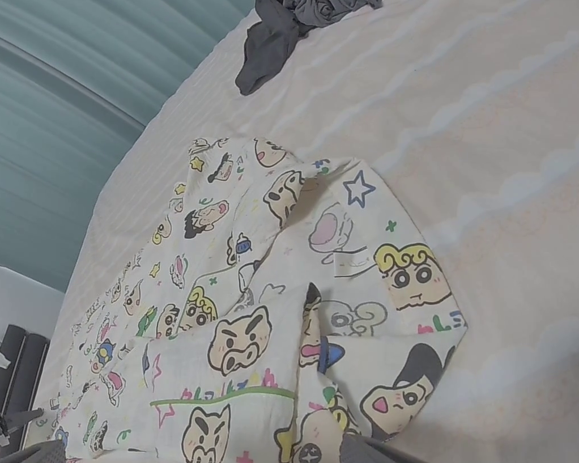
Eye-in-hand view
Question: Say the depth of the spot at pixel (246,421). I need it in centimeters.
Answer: 11.5 cm

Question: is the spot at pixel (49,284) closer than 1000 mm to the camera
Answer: No

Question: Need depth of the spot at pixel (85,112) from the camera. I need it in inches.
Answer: 51.6 in

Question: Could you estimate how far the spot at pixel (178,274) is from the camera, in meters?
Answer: 0.323 m

